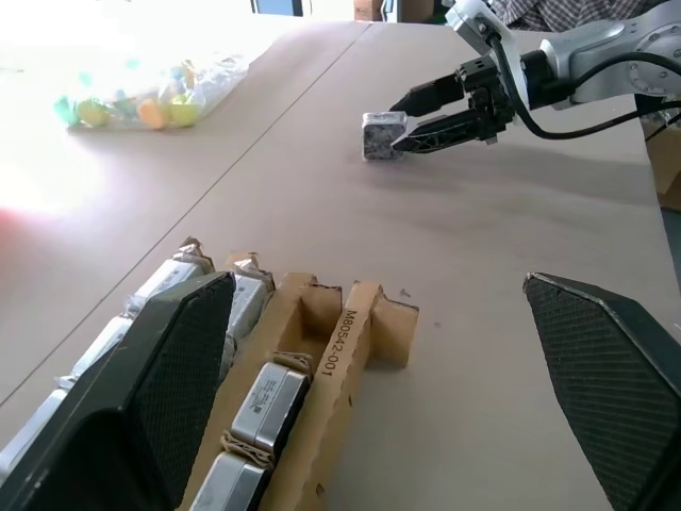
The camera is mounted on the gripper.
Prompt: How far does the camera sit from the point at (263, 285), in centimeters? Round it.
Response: 25 cm

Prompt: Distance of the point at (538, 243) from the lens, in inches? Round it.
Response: 13 in

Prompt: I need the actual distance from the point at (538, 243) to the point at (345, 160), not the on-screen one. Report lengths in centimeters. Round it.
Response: 20 cm

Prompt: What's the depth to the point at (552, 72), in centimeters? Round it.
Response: 34 cm

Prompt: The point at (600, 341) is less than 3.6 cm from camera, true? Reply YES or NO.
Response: NO

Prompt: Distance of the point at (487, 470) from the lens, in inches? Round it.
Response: 8 in

